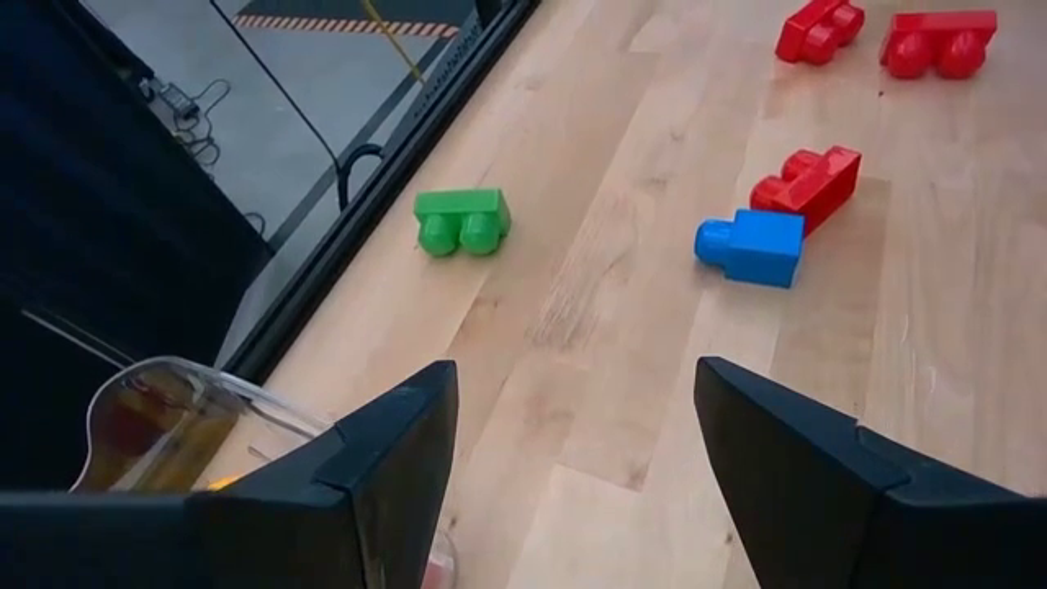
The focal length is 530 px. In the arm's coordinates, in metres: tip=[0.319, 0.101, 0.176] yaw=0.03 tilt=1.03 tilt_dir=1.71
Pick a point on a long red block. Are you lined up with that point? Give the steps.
Long red block: at (815, 182)
Going straight down, the gripper lands at: (621, 578)
Gap right in the image ≈ 0.141 m
Gap up in the image ≈ 0.205 m
Image right, in the arm's axes = (cos(yaw), sin(yaw)) = (cos(0.03), sin(0.03)) = (1.000, 0.030)
Image up, in the arm's axes = (-sin(yaw), cos(yaw)) = (-0.030, 1.000)
Move = gap right × image right + gap up × image up = 0.141 × (1.000, 0.030) + 0.205 × (-0.030, 1.000) = (0.135, 0.209) m
Goal = tip + move = (0.319, 0.101) + (0.135, 0.209) = (0.454, 0.310) m
Length of the move = √(0.135² + 0.209²) = 0.249 m
Lined up (within 0.02 m)? 0.249 ≥ 0.02, so no
